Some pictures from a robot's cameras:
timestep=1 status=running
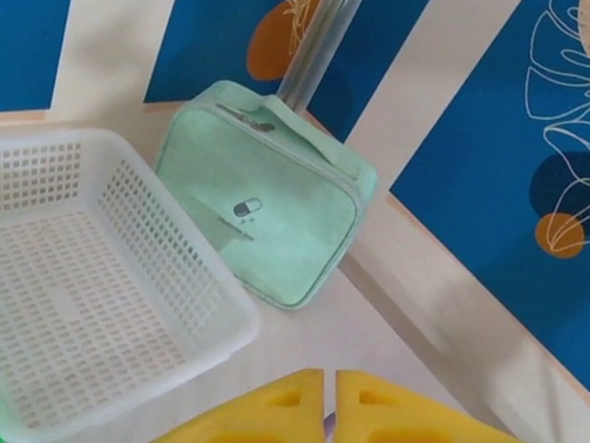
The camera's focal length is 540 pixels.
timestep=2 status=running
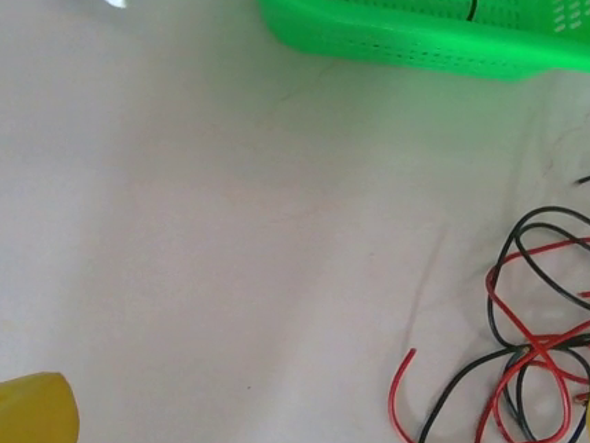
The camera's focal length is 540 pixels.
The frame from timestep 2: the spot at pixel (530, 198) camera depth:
0.346 m
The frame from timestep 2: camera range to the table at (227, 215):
0.308 m
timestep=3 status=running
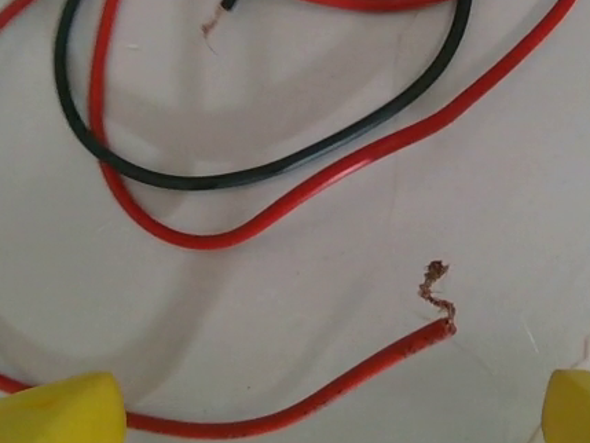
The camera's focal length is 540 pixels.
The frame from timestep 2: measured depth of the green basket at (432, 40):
0.247 m
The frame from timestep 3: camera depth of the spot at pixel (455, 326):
0.113 m
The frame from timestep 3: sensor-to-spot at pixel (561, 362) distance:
0.110 m
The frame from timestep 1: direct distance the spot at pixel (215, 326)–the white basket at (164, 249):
0.116 m
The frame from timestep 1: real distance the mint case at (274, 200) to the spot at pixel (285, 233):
0.047 m
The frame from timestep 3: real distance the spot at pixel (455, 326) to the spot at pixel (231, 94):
0.072 m
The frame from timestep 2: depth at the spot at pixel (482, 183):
0.342 m
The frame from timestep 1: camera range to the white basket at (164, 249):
0.657 m
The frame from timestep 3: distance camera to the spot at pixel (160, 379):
0.122 m
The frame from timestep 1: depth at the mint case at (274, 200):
0.651 m
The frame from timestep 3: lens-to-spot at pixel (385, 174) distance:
0.119 m
